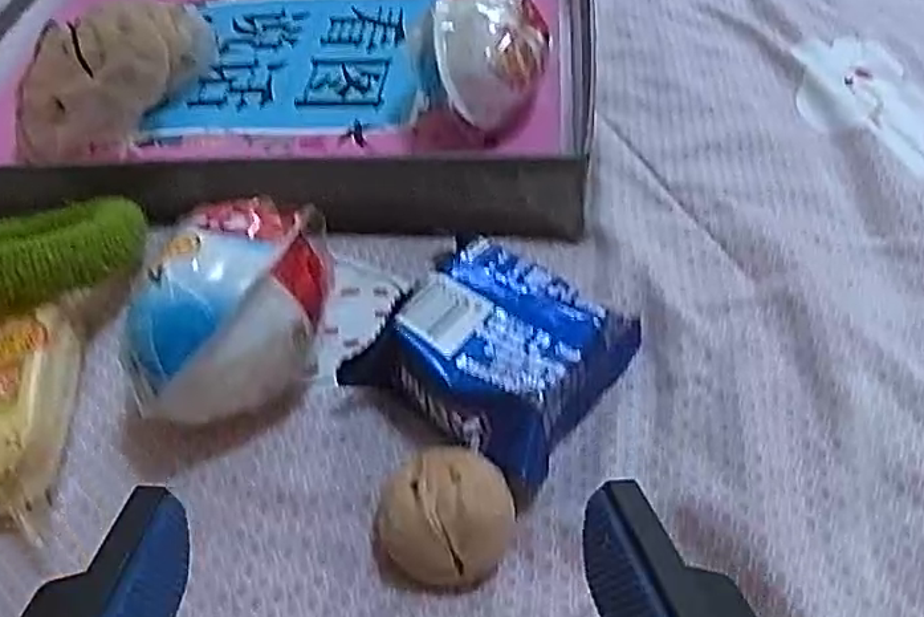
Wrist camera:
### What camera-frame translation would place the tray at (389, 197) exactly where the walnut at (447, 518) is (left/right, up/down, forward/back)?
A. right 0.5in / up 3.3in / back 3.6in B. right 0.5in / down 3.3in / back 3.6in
B

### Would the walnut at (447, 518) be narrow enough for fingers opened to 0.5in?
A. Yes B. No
B

